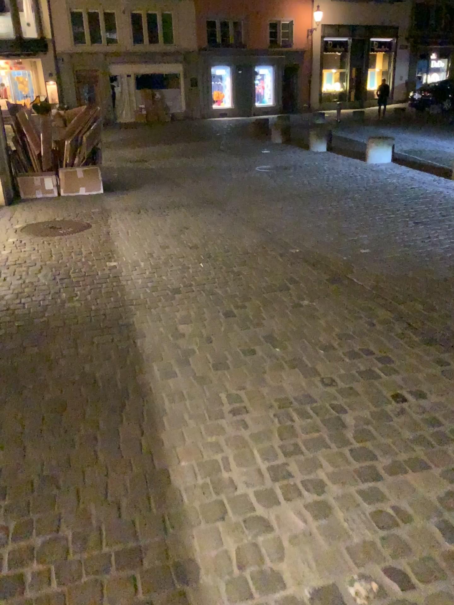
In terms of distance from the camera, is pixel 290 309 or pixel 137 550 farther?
pixel 290 309

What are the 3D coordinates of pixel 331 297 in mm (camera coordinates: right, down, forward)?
(737, 13, 3518)

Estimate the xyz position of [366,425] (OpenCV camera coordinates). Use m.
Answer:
(0.61, 0.56, 2.16)

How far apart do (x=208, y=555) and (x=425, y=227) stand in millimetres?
4223

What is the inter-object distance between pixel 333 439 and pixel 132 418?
2.88ft

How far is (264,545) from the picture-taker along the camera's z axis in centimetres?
159

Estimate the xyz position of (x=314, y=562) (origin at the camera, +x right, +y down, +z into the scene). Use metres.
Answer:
(0.27, 0.81, 1.53)

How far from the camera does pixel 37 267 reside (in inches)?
167

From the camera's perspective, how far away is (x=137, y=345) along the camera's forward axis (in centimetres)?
289

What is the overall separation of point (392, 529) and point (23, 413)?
5.31ft

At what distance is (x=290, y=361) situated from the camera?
2.69 m

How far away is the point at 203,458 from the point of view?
1981 millimetres

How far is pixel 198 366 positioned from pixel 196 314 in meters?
0.66

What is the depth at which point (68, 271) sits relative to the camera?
4.10 m

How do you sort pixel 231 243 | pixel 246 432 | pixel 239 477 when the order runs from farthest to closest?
pixel 231 243 > pixel 246 432 > pixel 239 477

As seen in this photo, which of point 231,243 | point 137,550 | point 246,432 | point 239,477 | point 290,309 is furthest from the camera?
point 231,243

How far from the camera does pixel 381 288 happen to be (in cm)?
365

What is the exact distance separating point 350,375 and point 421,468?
2.26 feet

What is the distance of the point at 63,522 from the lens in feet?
5.54

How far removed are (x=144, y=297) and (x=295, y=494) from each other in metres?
2.06

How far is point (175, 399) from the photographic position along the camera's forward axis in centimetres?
238

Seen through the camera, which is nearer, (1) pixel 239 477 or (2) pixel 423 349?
(1) pixel 239 477
